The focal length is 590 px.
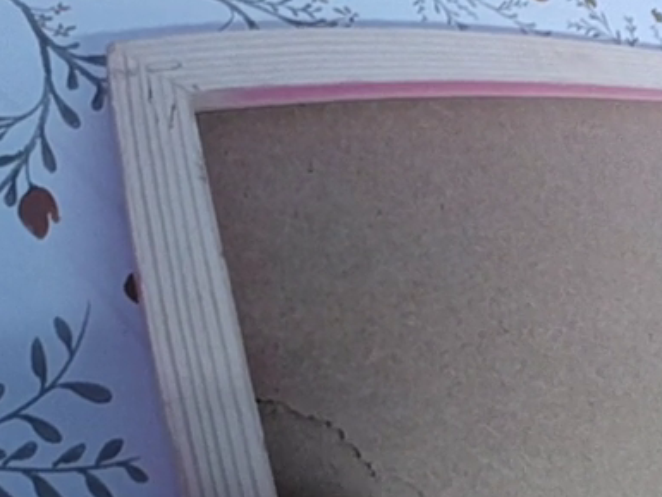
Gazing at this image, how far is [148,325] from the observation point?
8.9 centimetres

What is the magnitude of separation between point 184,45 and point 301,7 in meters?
0.047

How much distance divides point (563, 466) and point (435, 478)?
3.4cm

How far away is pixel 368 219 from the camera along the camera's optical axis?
0.385 ft

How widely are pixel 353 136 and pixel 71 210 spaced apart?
5.9cm

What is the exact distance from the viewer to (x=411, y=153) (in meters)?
0.125

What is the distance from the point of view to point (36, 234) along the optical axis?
103mm

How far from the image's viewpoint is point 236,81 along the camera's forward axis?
0.345 ft

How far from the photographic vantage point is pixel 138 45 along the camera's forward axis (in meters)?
0.100

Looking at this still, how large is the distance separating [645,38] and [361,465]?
18.5cm

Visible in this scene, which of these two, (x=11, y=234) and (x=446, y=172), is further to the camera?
(x=446, y=172)

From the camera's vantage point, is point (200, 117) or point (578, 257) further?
point (578, 257)

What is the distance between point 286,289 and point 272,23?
68 mm

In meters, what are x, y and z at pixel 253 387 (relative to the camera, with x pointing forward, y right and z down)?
(0.103, -0.014, 0.025)

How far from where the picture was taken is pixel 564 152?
142mm

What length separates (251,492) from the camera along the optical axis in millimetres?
88

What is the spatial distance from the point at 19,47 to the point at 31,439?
0.275ft

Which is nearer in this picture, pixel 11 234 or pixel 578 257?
pixel 11 234

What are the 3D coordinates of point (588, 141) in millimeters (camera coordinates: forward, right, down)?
(146, 69, -29)

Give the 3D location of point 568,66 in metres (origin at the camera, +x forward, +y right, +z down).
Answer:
(0.139, 0.062, -0.047)

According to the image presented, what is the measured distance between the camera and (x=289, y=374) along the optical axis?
104 mm
